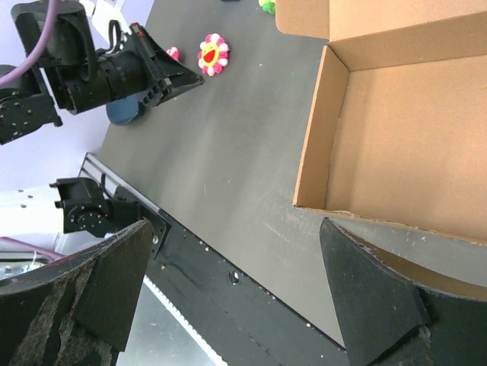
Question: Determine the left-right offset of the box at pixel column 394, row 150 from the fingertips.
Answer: right: 0.166 m

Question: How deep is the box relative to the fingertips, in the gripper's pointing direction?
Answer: 0.152 m

